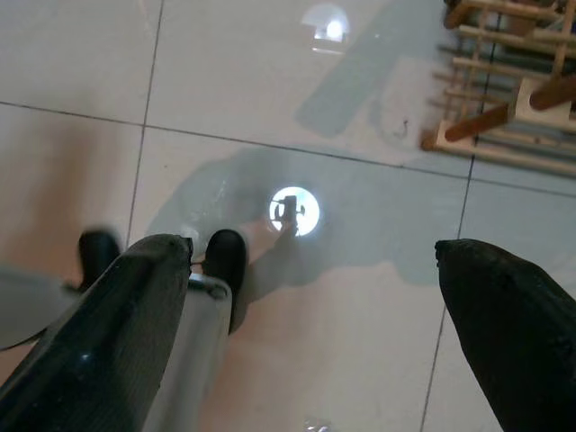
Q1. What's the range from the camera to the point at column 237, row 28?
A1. 63.7cm.

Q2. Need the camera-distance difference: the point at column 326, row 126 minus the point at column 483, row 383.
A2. 56.6cm.

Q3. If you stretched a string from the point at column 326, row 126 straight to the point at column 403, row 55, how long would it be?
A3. 19.0cm.

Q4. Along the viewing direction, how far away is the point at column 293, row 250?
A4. 67.0cm.

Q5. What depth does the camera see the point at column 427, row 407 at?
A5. 67.4cm.

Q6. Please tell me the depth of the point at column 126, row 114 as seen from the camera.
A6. 63.0cm.

